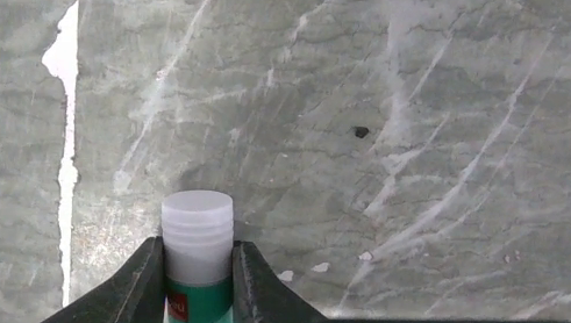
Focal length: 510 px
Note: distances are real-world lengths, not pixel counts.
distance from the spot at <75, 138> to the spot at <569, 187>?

It comes to 140 millimetres.

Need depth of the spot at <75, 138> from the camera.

The camera is 142 millimetres from the spot at <75, 138>.

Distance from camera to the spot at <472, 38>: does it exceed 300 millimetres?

no

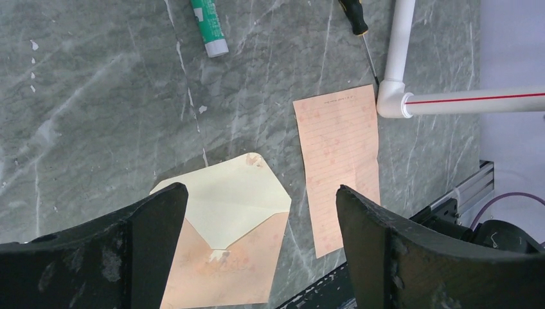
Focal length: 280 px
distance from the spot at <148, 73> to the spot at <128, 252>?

It comes to 189 millimetres.

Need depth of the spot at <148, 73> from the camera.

The camera is 237 millimetres from the spot at <148, 73>.

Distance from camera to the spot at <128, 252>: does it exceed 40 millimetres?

yes

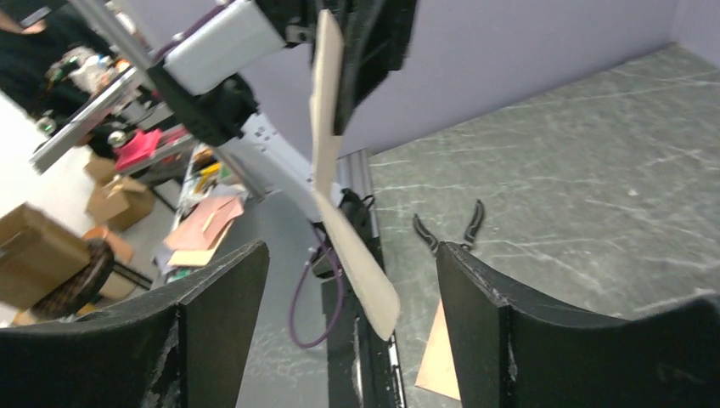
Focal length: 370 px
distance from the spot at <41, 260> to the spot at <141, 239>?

It comes to 1479 millimetres.

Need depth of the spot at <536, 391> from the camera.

The camera is 66 millimetres from the spot at <536, 391>.

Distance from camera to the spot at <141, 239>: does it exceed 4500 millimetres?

no

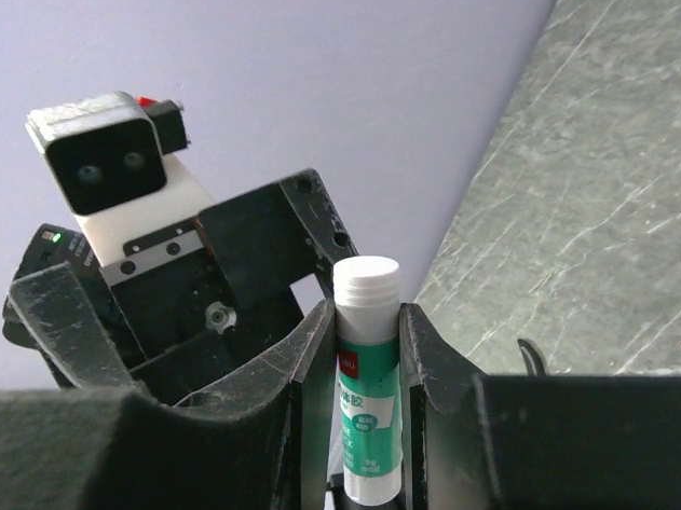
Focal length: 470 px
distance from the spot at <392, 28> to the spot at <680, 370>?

It comes to 517 millimetres.

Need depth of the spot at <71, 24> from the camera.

The camera is 542 millimetres from the spot at <71, 24>.

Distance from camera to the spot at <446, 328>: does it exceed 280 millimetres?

yes

